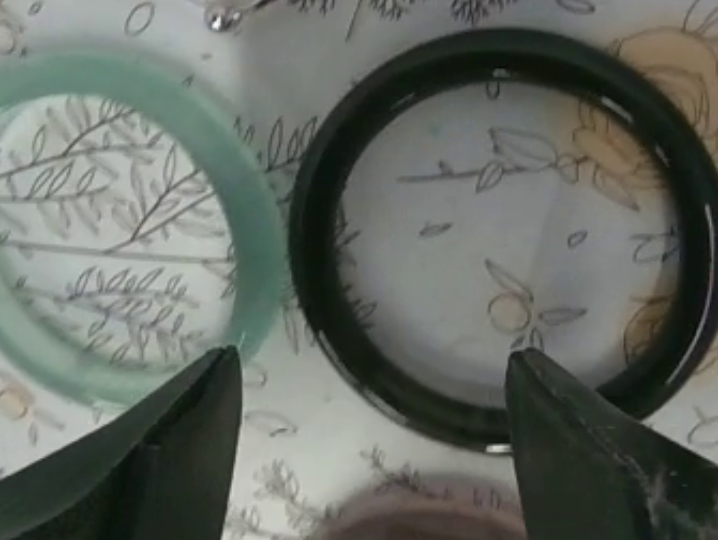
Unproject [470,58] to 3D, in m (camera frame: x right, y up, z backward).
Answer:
(0.018, 0.034, -0.135)

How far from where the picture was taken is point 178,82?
0.156 metres

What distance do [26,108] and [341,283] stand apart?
2.83 inches

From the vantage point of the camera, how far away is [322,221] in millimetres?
151

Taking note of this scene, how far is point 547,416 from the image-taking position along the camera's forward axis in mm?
120

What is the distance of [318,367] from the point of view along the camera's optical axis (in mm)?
168

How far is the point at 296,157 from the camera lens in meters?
0.154

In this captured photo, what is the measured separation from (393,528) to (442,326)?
0.149 ft

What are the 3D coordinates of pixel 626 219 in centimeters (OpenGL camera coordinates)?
(4.6, 0.9, -14.1)

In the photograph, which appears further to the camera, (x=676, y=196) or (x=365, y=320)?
(x=365, y=320)

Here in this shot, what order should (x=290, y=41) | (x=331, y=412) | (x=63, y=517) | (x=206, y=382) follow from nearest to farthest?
(x=63, y=517) < (x=206, y=382) < (x=290, y=41) < (x=331, y=412)

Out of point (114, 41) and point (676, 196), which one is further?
point (114, 41)

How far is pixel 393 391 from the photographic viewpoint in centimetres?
16.1

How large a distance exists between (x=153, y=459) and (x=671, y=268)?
0.302ft

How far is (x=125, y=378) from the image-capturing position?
183 mm

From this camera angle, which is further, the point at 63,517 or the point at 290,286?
the point at 290,286

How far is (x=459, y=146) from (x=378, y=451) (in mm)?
65

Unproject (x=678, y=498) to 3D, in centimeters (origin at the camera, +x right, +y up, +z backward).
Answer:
(3.1, -2.2, -8.2)

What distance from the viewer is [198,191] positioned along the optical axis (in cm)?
16.2

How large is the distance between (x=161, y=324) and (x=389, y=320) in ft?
0.160

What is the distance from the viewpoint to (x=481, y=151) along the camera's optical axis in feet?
0.474

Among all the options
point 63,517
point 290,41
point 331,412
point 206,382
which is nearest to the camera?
point 63,517
